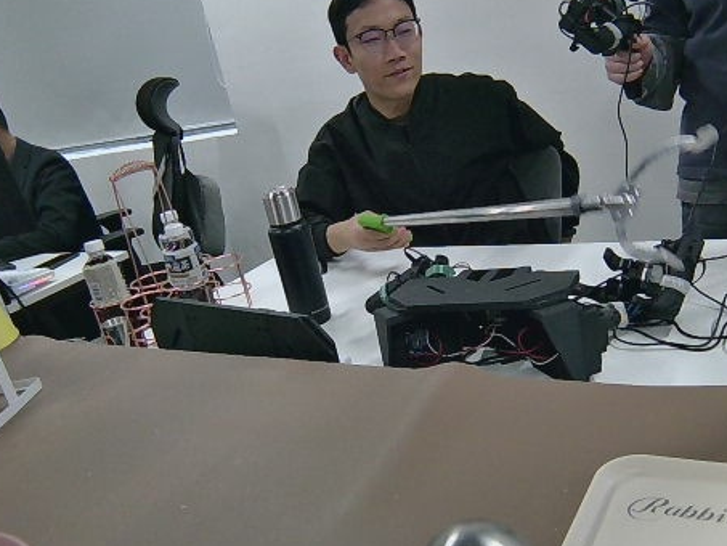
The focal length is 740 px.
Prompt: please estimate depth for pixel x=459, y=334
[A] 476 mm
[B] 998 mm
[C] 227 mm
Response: B

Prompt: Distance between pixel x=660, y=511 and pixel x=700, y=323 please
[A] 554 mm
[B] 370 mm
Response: A

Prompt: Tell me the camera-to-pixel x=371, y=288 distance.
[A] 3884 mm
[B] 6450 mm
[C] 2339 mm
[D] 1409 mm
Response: D

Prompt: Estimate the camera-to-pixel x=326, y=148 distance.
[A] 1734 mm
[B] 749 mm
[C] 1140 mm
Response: A

